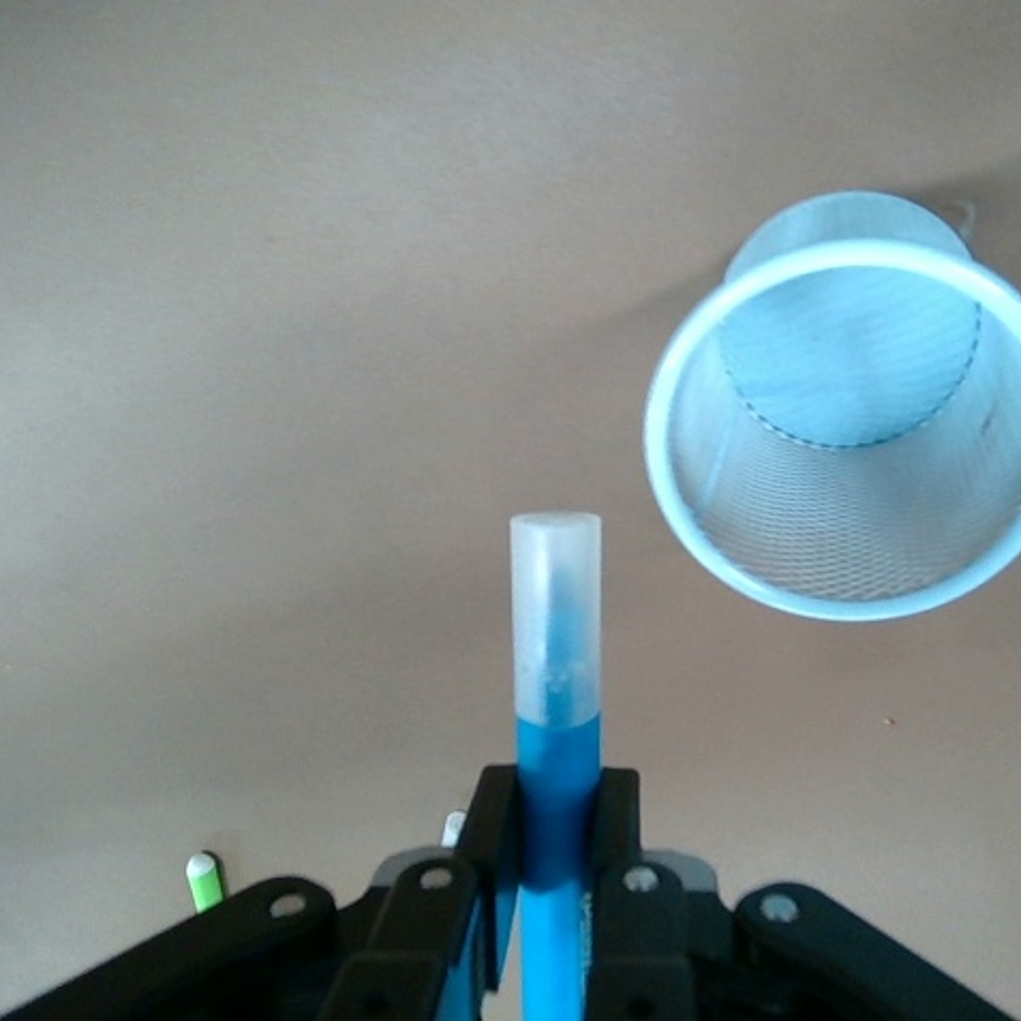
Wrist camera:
distance from camera to the blue marker at <555, 546>? Roughly is fine. 0.13 m
what's the real distance the blue marker at <555, 546> to the light blue cup at <859, 429>
Roughly is fine. 0.17 m
The light blue cup at <859, 429> width? Roughly is fine. 0.09 m
